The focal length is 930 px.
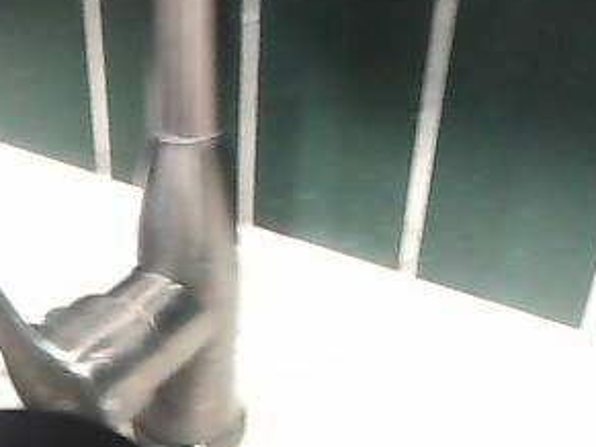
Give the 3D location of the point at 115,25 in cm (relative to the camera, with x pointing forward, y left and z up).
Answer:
(40.5, 7.9, 8.5)

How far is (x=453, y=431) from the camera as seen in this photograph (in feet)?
1.312

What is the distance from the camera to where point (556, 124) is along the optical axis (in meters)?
0.337

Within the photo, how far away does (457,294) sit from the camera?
15.39 inches

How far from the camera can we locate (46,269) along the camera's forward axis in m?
0.471

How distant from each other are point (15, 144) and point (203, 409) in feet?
0.613

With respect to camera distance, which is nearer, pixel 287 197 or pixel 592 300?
pixel 592 300

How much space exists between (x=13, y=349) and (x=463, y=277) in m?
0.186

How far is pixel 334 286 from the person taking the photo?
40.5 cm

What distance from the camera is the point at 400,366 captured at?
0.406 metres

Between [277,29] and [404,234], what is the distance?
0.099 meters

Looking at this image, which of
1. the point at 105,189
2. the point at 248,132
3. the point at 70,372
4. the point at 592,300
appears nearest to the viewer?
the point at 70,372

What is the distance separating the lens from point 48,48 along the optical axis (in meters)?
0.429

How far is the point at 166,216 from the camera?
0.316 m

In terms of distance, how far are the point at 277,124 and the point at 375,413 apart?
133 mm

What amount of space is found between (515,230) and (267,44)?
0.404 feet

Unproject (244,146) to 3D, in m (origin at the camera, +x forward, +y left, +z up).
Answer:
(0.405, 0.023, 0.033)

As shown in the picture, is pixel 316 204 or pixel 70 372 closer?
pixel 70 372

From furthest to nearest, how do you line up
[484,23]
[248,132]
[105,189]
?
[105,189] > [248,132] > [484,23]

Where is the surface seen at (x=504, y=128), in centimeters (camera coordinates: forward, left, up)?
(34.7, -7.7, 3.5)

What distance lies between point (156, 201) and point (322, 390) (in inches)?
5.66

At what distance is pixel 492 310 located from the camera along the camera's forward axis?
384mm

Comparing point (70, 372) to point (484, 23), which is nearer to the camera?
point (70, 372)
